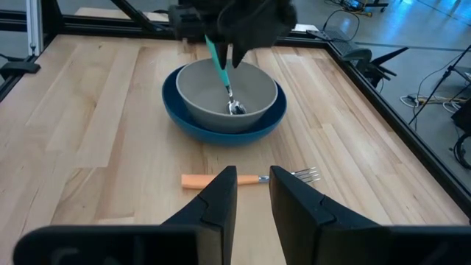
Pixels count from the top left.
Give the horizontal offset in the image from the fingertips to the blue plate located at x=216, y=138.
=> Left by 1.5 in.
How far do I shift left or right to line up with the fork?
=> Left by 2.7 in.
Is the teal-handled spoon less than 6 in away from the gripper tips or not?
=> No.
How far in front of the end effector tip, along its axis, is the blue plate?
=> 9.2 in.
If I want the jaws centered on the fork vertically in the wrist view, how far up or down do I go?
=> Down by 4.8 in.
would 11 in of forward travel leave the gripper short of the fork
=> No.
